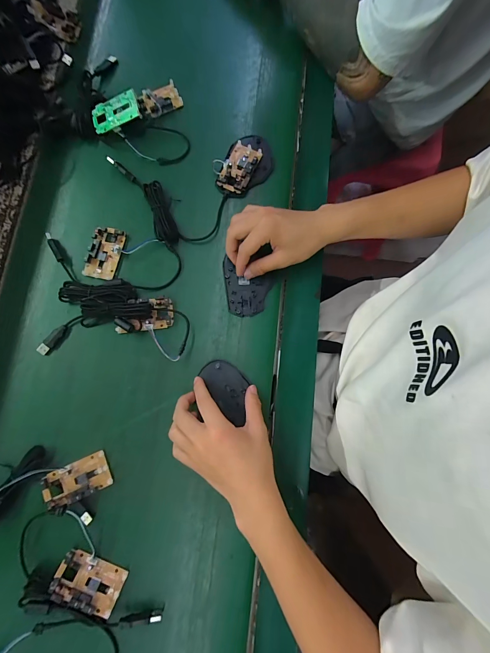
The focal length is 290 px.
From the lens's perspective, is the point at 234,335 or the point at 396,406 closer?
the point at 396,406

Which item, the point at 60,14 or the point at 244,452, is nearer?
the point at 244,452

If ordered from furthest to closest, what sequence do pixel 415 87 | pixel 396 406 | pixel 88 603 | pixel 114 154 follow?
pixel 415 87, pixel 114 154, pixel 88 603, pixel 396 406

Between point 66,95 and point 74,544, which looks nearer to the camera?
point 74,544

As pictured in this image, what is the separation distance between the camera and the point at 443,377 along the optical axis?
24.4 centimetres

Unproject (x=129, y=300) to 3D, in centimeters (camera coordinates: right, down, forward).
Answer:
(-16.3, -3.7, 40.5)

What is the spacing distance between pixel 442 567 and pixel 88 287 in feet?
1.594

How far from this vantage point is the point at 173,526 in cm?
36.7

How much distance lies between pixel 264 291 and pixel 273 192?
221 mm

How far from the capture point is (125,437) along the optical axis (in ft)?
1.278

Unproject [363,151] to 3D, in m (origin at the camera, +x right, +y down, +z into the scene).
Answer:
(0.303, -0.450, 0.738)

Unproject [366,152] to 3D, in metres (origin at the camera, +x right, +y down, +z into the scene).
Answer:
(0.313, -0.450, 0.745)

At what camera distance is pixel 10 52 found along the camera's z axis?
19.22 inches

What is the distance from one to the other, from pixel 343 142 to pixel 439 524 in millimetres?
768

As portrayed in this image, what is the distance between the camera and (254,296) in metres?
0.416

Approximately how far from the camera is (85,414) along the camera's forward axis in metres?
0.392

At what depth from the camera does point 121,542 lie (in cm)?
36.5

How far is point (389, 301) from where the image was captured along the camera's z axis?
39.8 centimetres

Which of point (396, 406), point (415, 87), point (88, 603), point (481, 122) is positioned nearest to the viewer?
point (396, 406)

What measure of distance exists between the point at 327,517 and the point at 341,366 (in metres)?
0.524

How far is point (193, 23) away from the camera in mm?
622

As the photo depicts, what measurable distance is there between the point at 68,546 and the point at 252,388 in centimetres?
30.7

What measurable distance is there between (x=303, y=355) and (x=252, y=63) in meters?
0.517
